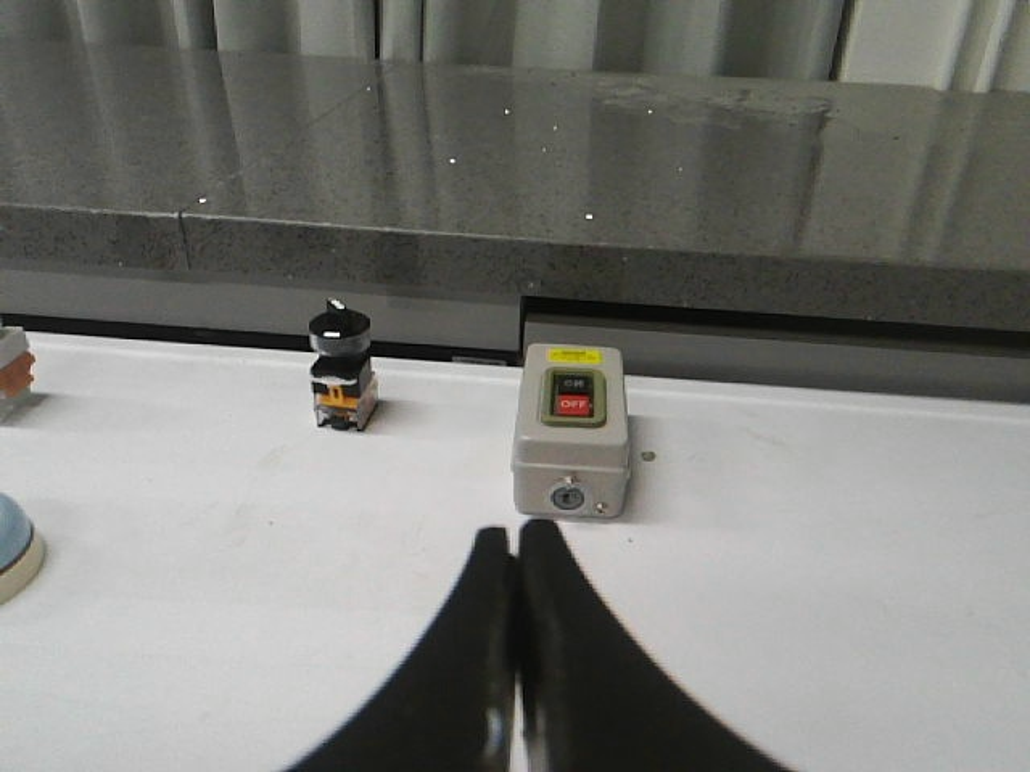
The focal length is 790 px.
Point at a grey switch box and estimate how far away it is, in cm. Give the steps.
Position in the image: (570, 451)
Endpoints: (515, 431), (626, 431)
Span in the image = 626 − 515 = 111 px
Physical span ≈ 5.5 cm
Depth = focal length × physical span ÷ span in the image = 790 × 5.5 ÷ 111 = 39.1 cm
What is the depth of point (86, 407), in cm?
48.9
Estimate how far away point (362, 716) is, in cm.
6.8
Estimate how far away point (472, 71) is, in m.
0.990
